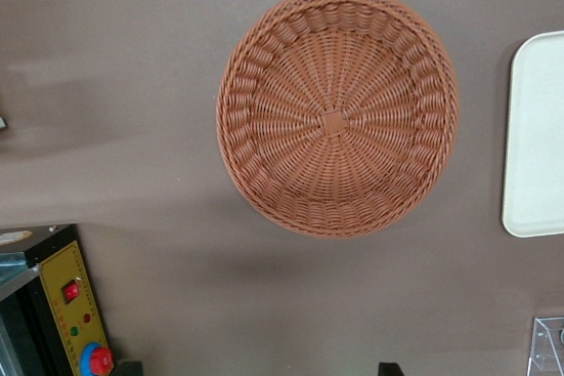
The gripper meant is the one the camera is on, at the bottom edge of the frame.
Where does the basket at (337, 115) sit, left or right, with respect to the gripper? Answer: Right.
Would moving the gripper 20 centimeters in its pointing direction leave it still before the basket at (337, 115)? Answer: Yes.
